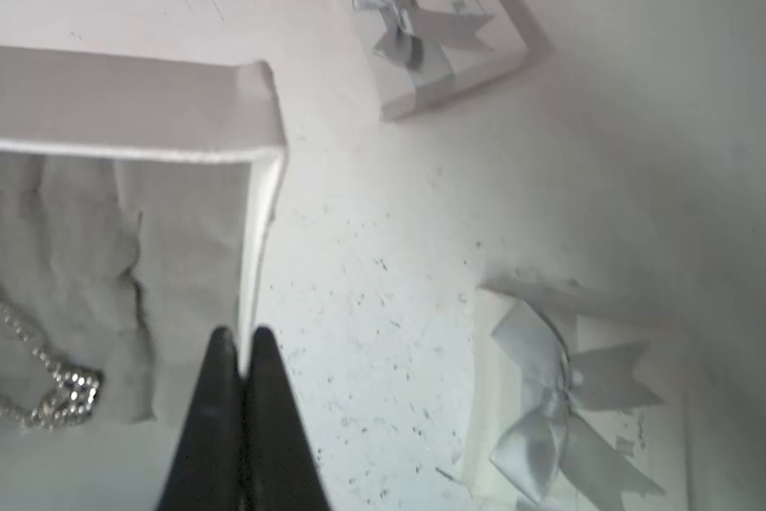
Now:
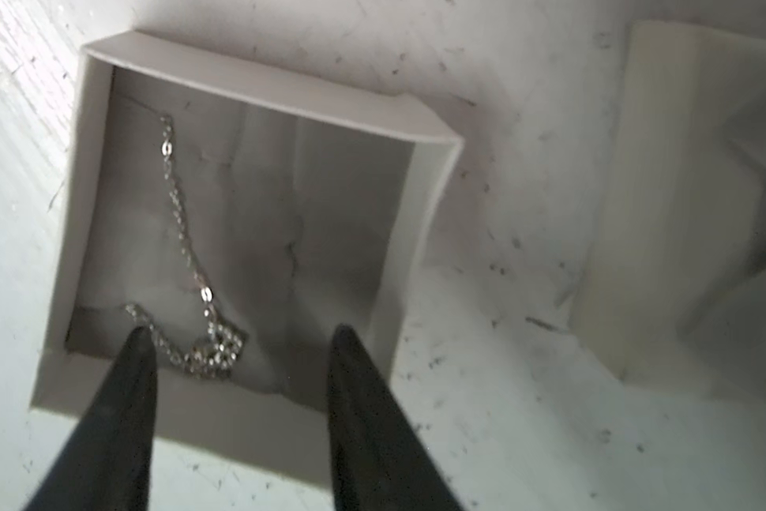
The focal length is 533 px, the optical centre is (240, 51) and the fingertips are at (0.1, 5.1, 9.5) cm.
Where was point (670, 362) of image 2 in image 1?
[493, 482]
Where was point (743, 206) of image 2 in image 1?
[516, 387]
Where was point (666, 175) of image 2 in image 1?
[483, 369]
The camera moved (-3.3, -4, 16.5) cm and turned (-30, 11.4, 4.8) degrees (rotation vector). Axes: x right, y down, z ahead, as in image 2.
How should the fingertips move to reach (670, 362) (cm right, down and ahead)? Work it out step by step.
Match in image 1: (493, 482)
Lens distortion: small
With the camera's turn undone = (493, 482) rotated by (30, -11.4, -4.8) degrees = (351, 110)
Disparity in x = 351 - 670 = -319 px
Pixels from centre = 351 - 240 = 111 px
Depth = (focal length * move right - pixels from centre * move ahead) / disparity = (533 * (-3.3) - 111 * 16.5) / (-319) = (-1758.9 - 1831.5) / (-319) = -3590.4 / (-319) = 11.3 cm
Right of the camera ~ 9.1 cm
Down from the camera ~ 6.2 cm
From the fingertips = (right, down, depth) - fingertips = (9.1, 6.2, 11.3) - (0.1, 5.1, 9.5) = (9.0, 1.1, 1.8) cm
Would closing now pinch that exact spot? no
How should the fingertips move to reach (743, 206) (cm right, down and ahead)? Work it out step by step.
Match in image 1: (516, 387)
Lens distortion: small
With the camera's turn undone = (516, 387) rotated by (30, -11.4, -4.8) degrees = (374, 46)
Disparity in x = 374 - 743 = -369 px
Pixels from centre = 374 - 240 = 134 px
Depth = (focal length * move right - pixels from centre * move ahead) / disparity = (533 * (-3.3) - 134 * 16.5) / (-369) = (-1758.9 - 2211) / (-369) = -3969.9 / (-369) = 10.8 cm
Right of the camera ~ 10.2 cm
Down from the camera ~ 2.9 cm
From the fingertips = (right, down, depth) - fingertips = (10.2, 2.9, 10.8) - (0.1, 5.1, 9.5) = (10.1, -2.2, 1.3) cm
Would closing now pinch that exact spot? no
